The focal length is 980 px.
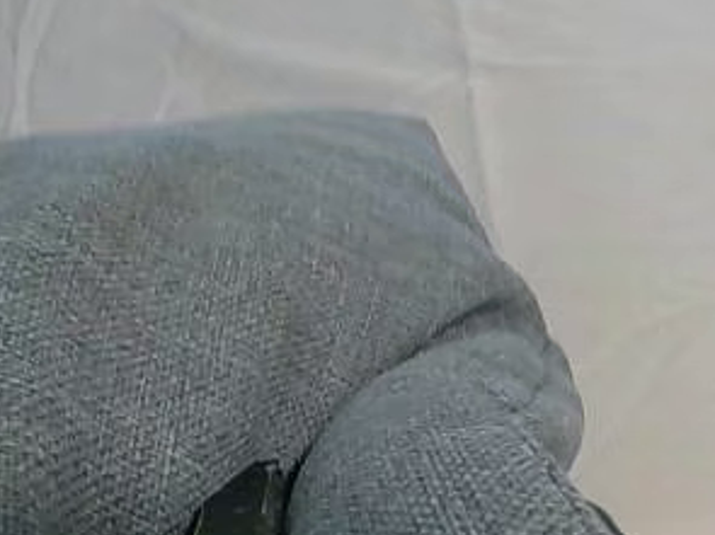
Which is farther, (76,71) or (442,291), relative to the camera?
(76,71)

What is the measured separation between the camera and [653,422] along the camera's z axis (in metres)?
0.323

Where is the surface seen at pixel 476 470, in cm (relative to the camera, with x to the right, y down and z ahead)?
(0.9, 1.6, 7.5)

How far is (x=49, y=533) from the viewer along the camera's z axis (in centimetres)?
7.3

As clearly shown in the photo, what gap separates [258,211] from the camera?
126mm

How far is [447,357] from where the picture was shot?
0.408ft

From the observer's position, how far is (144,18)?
536mm

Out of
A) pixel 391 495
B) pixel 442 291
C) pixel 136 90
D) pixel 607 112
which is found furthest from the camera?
pixel 136 90

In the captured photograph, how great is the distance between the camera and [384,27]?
1.605 feet

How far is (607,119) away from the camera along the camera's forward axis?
41.6 centimetres

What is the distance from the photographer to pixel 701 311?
13.58 inches

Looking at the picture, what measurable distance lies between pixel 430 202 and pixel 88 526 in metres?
0.090

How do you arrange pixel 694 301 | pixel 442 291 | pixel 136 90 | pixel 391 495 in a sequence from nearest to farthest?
pixel 391 495
pixel 442 291
pixel 694 301
pixel 136 90

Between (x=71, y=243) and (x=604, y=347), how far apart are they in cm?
27.0

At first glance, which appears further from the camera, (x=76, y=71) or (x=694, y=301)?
(x=76, y=71)

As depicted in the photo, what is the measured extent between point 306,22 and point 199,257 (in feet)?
1.347

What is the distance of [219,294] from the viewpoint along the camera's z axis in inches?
4.27

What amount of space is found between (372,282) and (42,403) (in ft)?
0.184

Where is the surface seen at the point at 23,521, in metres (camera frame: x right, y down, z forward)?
(-0.025, 0.019, 0.072)

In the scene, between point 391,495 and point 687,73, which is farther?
point 687,73

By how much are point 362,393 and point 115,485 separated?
0.038 metres

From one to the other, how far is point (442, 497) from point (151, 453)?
0.093ft

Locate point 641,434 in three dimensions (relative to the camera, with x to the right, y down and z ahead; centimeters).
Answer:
(9.2, 5.5, 32.2)
